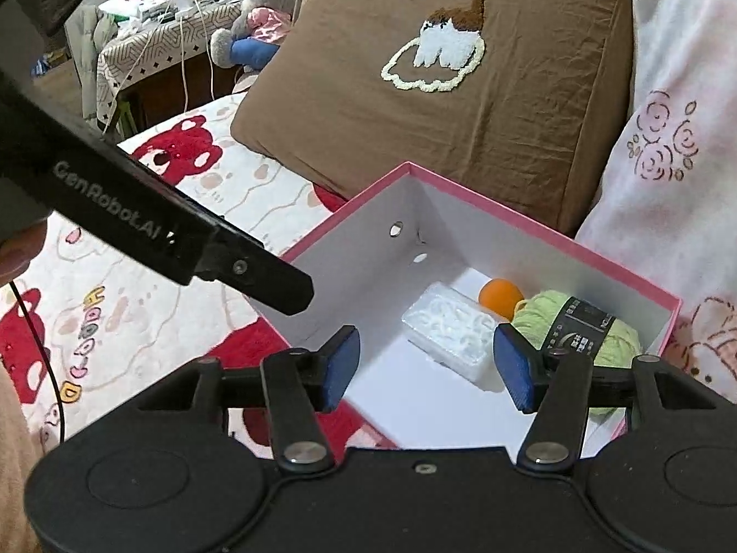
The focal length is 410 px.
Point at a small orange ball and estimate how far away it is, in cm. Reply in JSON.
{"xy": [497, 296], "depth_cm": 35.6}
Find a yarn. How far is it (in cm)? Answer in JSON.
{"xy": [534, 316], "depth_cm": 30.0}
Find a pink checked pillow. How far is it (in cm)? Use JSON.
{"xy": [732, 199], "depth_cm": 21.7}
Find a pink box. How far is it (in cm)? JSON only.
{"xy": [366, 274], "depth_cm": 41.1}
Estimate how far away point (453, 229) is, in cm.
39.7
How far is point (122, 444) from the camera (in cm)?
5.2
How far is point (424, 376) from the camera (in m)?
0.345
